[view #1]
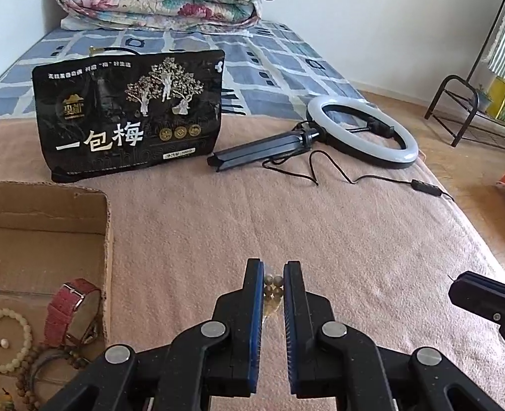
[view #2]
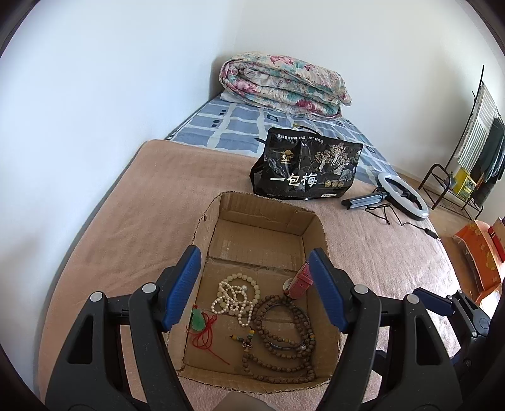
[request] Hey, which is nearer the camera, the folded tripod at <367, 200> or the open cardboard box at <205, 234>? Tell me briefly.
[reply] The open cardboard box, I think.
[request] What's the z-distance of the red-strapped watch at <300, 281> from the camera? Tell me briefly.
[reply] 217 mm from the camera.
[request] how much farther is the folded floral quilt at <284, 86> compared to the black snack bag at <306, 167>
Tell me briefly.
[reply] About 523 mm further away.
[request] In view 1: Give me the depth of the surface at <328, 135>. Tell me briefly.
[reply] 530 mm.
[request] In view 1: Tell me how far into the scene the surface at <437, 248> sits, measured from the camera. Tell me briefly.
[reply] Somewhere near 398 mm.
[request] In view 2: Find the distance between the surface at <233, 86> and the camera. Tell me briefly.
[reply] Roughly 886 mm.
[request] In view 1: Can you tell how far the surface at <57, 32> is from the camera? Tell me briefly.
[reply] About 756 mm from the camera.
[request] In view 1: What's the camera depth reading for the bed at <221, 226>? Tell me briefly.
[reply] I'd say 350 mm.
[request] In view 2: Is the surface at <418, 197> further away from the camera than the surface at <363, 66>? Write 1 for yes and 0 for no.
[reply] 0
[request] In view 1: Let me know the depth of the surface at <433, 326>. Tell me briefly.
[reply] Looks like 300 mm.
